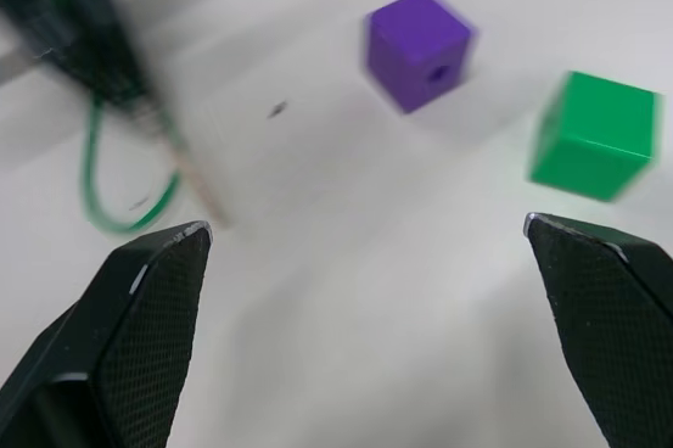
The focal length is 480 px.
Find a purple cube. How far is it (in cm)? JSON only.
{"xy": [419, 43], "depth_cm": 16.3}
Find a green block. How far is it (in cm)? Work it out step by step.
Location: (600, 123)
Edge pixels: (583, 193), (613, 81)
Size in the image = sqrt((613 - 583)**2 + (193 - 81)**2) = 116 px
True size ~ 3.7 cm
Depth = focal length * true size / size in the image = 480 * 3.7 / 116 = 15.3 cm
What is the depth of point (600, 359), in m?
0.077
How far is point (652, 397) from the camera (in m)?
0.065
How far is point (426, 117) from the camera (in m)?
0.183
